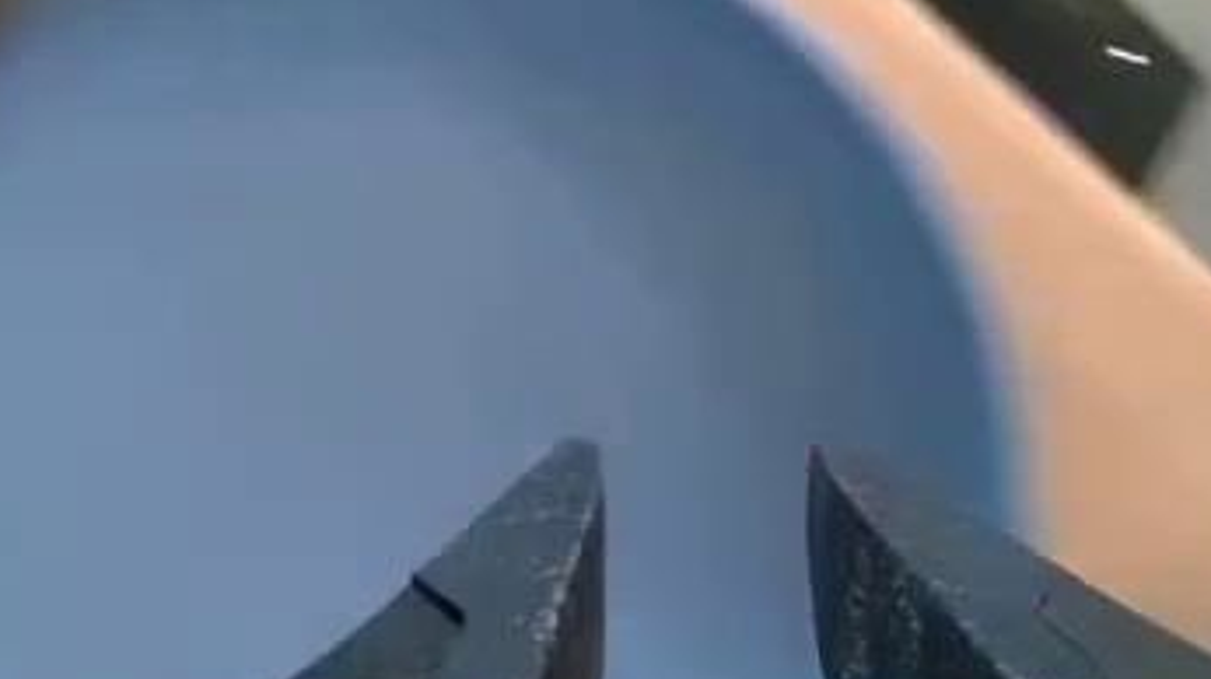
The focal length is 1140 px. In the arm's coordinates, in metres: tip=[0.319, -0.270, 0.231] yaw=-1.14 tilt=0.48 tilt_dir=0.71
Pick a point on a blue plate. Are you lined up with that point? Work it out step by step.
Blue plate: pixel (407, 68)
Going straight down, the gripper lands at: (748, 431)
Offset right in the image ~ -0.048 m
Offset up in the image ~ 0.057 m
Image right, in the arm's axes = (cos(yaw), sin(yaw)) = (cos(-1.14), sin(-1.14)) = (0.418, -0.909)
Image up, in the arm's axes = (-sin(yaw), cos(yaw)) = (0.909, 0.418)
Move = offset right * image right + offset up * image up = -0.048 * (0.418, -0.909) + 0.057 * (0.909, 0.418) = (0.032, 0.067) m
New position = tip + move = (0.319, -0.270) + (0.032, 0.067) = (0.351, -0.203) m
Distance to move = sqrt(0.032**2 + 0.067**2) = 0.074 m
Lined up (within 0.02 m)? 0.074 >= 0.02, so no
